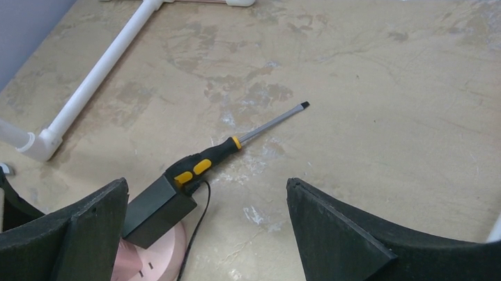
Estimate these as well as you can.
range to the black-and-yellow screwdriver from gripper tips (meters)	0.20
